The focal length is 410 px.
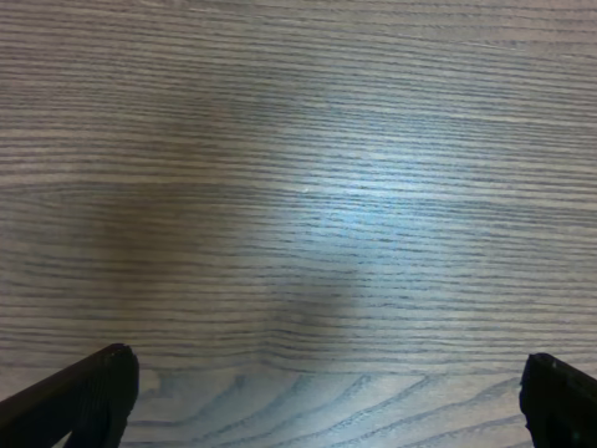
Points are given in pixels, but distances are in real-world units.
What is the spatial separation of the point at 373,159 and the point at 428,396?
0.407 ft

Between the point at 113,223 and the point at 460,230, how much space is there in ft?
0.553

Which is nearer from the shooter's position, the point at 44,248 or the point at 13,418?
the point at 13,418

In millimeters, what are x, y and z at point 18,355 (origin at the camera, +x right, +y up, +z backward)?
(-127, -60, -194)

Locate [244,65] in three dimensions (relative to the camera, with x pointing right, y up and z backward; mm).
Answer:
(-25, 75, -195)

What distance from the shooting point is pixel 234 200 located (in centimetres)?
19.6

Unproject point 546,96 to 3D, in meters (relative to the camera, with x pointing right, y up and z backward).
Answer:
(0.130, 0.067, -0.201)

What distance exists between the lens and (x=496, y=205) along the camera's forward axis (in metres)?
0.201

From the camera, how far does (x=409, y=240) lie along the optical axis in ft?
0.655

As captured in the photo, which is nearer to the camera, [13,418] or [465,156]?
[13,418]

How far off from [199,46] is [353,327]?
0.154 m

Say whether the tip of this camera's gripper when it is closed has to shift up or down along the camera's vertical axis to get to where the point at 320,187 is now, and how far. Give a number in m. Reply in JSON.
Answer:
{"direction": "up", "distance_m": 0.052}

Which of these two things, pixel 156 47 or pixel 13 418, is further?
pixel 156 47

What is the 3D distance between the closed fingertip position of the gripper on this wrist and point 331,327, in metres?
0.106

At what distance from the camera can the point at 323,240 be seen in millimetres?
198

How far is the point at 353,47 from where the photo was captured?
0.197m

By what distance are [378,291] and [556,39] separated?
0.162 m

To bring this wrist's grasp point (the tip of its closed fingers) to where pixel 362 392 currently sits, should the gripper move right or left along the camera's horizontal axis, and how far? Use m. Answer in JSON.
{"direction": "right", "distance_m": 0.025}

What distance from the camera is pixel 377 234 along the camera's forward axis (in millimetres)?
199

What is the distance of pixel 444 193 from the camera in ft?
0.656

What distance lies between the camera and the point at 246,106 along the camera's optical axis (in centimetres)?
19.5

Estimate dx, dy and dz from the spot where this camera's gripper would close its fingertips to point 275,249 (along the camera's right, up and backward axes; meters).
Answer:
(-0.018, 0.022, -0.102)

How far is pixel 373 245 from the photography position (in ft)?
0.653

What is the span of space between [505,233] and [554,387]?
0.452ft
